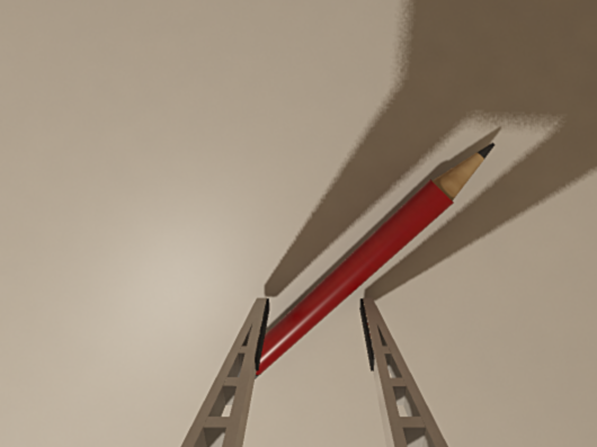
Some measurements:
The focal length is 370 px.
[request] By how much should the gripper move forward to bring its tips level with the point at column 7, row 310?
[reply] Around 0.8 centimetres forward.
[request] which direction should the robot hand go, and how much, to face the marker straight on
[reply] 1.9 centimetres right and 2.5 centimetres up, then it's aligned.
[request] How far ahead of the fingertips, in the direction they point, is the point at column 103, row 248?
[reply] It's 0.7 centimetres.
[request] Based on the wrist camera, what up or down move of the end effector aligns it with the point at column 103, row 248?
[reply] 2.1 centimetres up in the wrist view.
